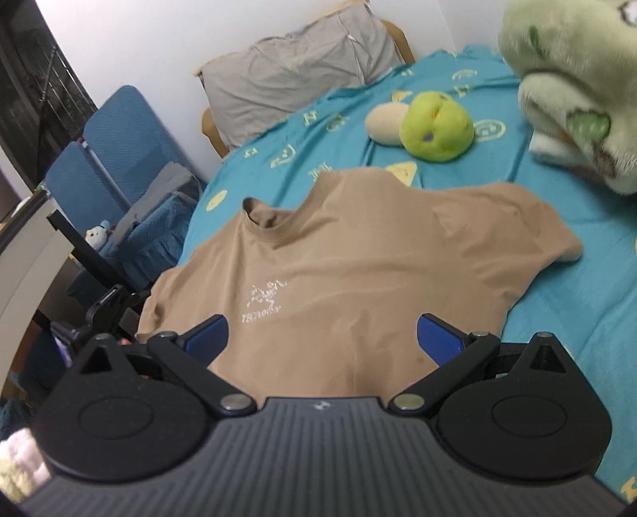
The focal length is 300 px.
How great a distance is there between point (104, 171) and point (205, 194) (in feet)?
3.01

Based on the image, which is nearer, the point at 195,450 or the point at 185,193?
the point at 195,450

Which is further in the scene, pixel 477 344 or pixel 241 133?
pixel 241 133

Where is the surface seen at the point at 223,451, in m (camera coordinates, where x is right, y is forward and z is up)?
(-0.017, 0.040, -0.035)

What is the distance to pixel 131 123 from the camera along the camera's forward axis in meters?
1.04

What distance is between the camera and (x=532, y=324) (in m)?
0.20

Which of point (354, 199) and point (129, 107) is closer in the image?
point (354, 199)

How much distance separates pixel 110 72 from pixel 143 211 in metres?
0.72

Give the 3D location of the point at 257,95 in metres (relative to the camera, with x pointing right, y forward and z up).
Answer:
(-0.222, 0.881, 0.509)

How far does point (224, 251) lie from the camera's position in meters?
0.45

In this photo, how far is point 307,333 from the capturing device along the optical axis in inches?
11.01

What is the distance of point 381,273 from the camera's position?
0.29 metres

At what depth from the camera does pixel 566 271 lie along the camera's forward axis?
21.9cm

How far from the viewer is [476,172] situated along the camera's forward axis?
373mm

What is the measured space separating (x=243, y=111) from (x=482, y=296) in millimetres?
943

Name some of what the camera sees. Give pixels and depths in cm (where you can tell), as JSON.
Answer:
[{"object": "large green plush toy", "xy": [577, 87]}, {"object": "grey pillow", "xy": [294, 67], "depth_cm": 84.0}, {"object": "tan T-shirt", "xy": [350, 262], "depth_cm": 31.5}, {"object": "green plush ball", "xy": [436, 127], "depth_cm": 39.6}, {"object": "turquoise bedsheet", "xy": [557, 302], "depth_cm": 20.4}]

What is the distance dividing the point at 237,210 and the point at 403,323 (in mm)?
465

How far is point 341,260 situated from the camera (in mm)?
322
